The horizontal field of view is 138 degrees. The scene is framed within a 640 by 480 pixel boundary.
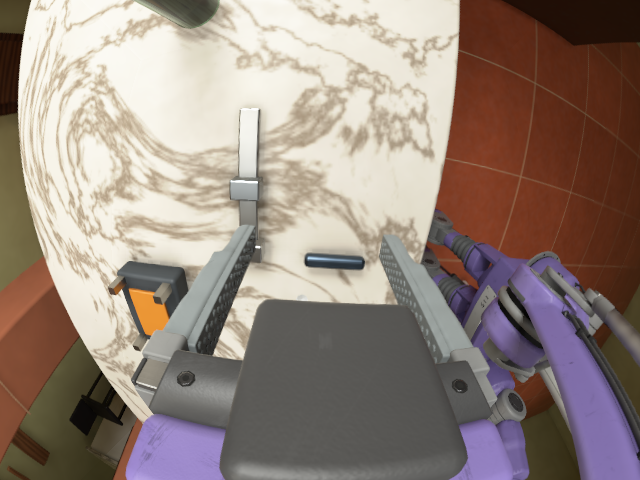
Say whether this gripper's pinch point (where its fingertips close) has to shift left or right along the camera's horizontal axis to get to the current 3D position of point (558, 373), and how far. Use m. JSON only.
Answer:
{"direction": "right", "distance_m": 0.153}

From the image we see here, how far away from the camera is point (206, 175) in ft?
1.233

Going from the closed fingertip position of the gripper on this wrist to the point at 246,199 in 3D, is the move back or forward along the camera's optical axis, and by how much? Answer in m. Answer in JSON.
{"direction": "forward", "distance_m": 0.191}

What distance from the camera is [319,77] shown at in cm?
31.9

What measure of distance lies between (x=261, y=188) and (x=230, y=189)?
0.148 ft

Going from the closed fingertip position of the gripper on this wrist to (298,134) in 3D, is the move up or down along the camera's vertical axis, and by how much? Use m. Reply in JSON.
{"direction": "up", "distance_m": 0.150}

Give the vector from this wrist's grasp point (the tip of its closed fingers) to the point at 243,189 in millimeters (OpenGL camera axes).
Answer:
(-105, 71, -185)

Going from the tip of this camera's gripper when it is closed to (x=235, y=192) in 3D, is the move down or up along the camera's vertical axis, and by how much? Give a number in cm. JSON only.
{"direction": "up", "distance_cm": 6.7}

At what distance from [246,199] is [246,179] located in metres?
0.028

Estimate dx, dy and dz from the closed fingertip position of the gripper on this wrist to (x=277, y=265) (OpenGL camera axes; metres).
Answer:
(-0.071, -0.042, -0.277)

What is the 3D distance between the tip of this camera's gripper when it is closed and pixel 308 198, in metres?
0.237

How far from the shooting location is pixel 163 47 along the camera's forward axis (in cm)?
28.1

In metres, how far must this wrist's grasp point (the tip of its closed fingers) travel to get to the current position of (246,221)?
0.257

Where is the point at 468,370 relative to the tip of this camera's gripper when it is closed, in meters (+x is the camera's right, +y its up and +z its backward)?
(0.041, -0.035, 0.110)

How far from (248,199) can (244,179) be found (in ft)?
0.095

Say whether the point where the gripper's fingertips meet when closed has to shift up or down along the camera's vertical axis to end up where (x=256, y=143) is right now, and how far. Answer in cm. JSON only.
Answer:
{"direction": "up", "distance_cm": 13.6}

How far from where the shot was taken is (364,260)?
16.79 inches

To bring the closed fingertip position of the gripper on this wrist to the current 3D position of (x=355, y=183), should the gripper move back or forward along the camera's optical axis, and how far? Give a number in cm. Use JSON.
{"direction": "forward", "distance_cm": 21.8}

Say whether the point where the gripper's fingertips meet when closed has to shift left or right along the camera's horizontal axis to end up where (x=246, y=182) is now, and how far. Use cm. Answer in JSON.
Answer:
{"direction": "left", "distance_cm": 10.0}

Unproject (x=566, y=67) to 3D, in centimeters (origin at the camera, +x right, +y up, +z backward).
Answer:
(160.8, 112.5, -91.9)
